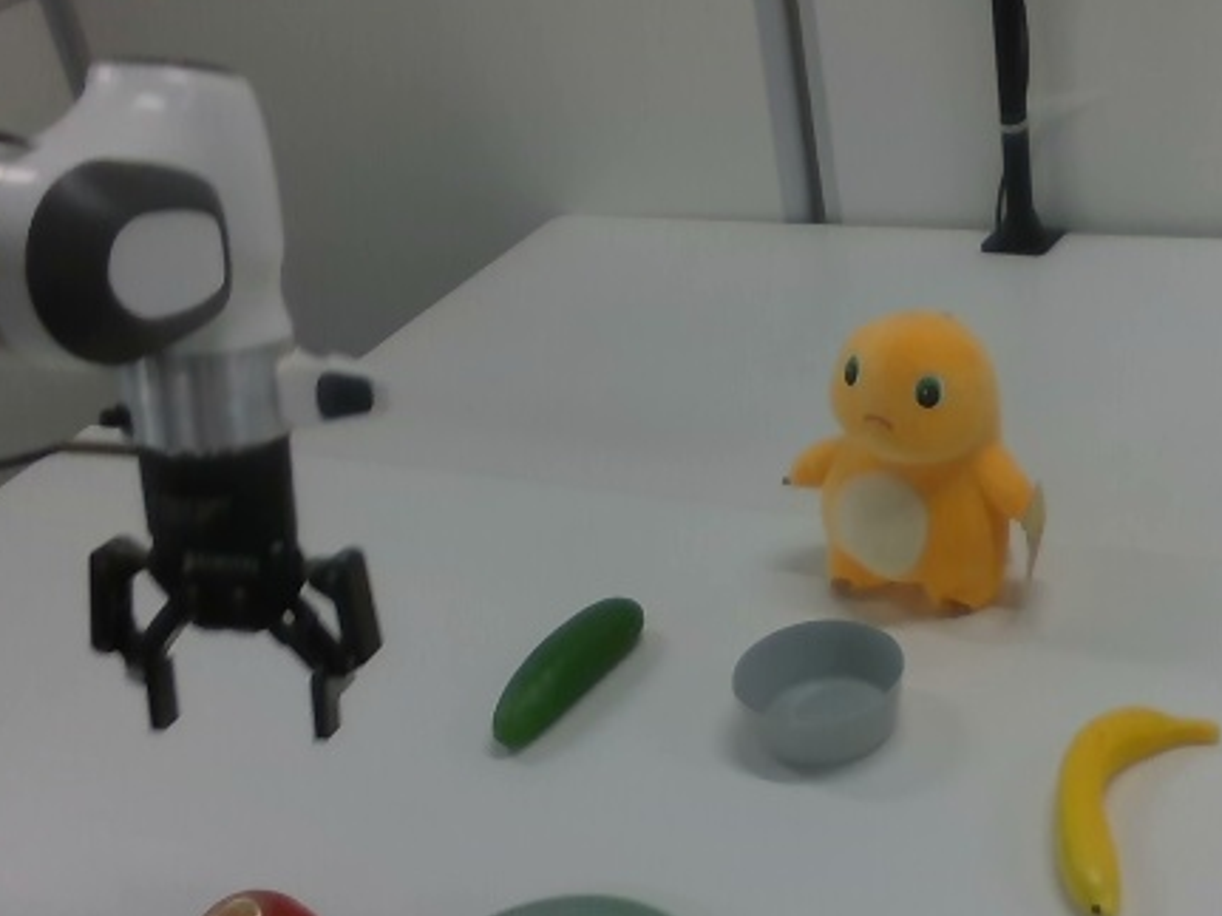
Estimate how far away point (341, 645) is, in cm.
90.9
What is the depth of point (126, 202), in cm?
74.4
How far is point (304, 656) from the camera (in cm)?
91.4
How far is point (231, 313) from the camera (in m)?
0.835
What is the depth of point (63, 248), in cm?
72.7
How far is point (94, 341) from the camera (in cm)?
75.1
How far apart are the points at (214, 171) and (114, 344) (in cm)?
10.5
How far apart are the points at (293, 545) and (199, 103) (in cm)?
22.9
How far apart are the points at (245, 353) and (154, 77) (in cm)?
13.2
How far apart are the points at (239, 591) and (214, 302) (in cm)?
16.7
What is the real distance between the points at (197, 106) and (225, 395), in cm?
13.7
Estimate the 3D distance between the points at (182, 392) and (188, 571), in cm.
11.3
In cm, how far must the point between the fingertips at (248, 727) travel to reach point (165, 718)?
4.5
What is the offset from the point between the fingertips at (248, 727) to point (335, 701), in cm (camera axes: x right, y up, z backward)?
5.4, 1.5, 2.1
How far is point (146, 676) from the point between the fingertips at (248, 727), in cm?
6.1
